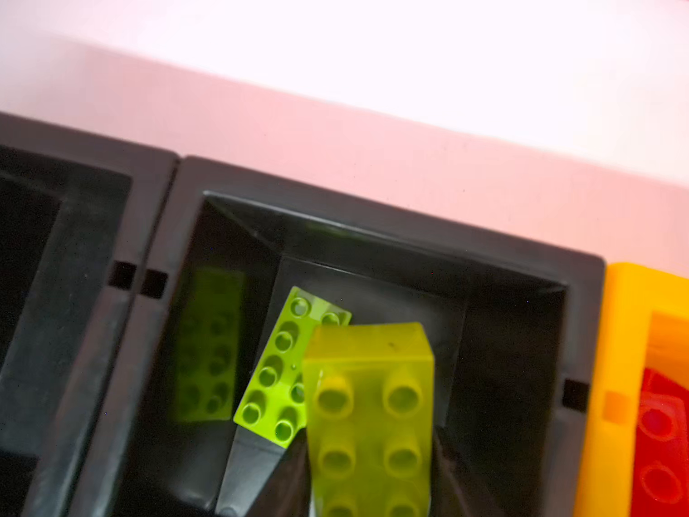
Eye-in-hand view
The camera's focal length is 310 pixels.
In the gripper's frame of reference, is the lime green lego at x=368, y=425 up or down from the jaws' axis, and how much?
Answer:
Up by 20 mm
Checking: how far is the lime green lego at x=368, y=425 from my camera right now?
Answer:
77 mm
